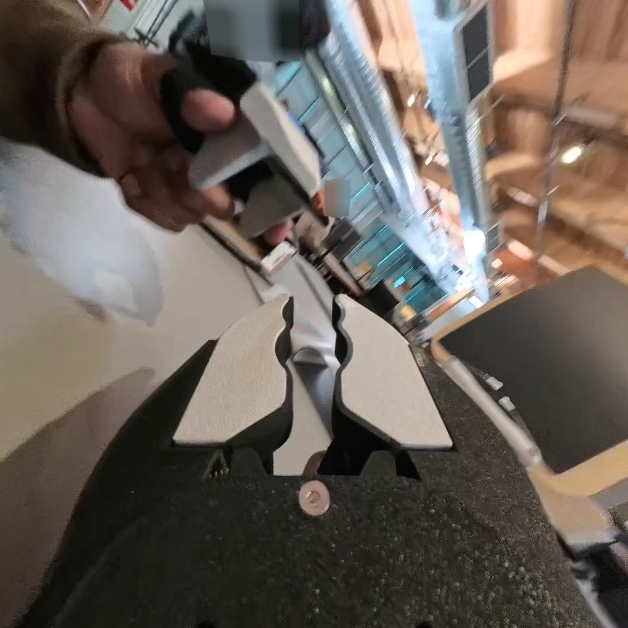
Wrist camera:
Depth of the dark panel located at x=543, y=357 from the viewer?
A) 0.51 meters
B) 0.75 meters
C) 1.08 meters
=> A
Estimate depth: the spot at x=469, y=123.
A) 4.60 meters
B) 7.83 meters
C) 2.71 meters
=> C
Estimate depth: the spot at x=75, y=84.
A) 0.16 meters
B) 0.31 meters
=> A
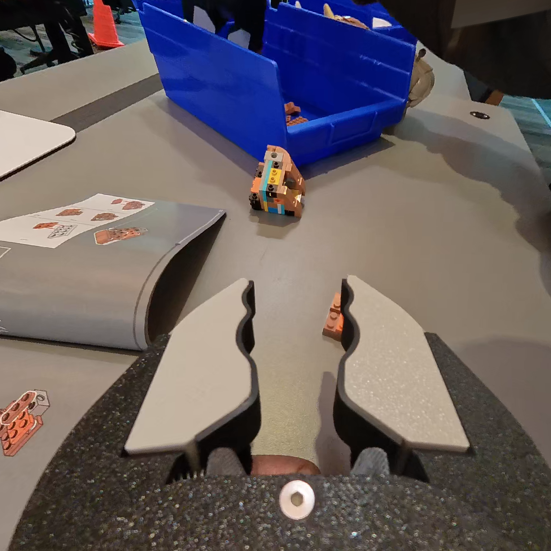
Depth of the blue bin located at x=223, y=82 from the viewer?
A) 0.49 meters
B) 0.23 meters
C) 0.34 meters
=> C
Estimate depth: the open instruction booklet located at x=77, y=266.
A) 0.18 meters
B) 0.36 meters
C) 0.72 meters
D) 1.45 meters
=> A
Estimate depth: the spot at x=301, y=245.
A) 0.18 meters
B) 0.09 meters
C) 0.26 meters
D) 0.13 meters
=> C
